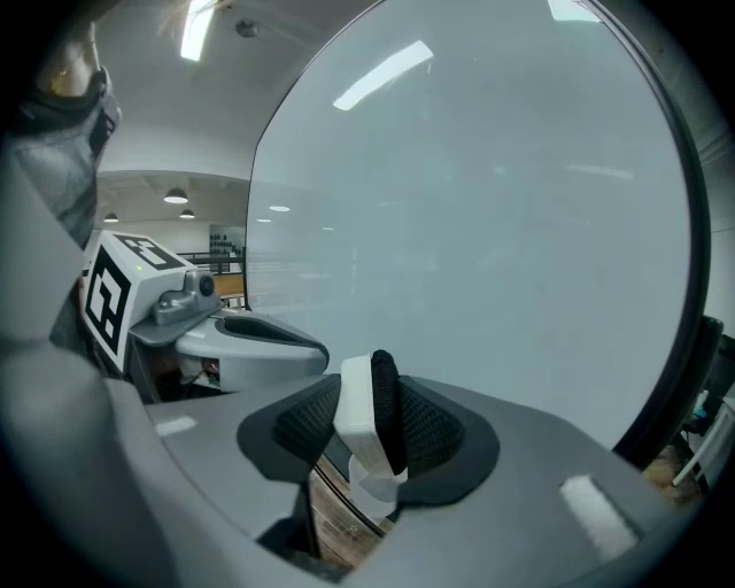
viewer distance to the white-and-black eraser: 0.091 m
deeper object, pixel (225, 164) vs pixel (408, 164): Pixel (225, 164)
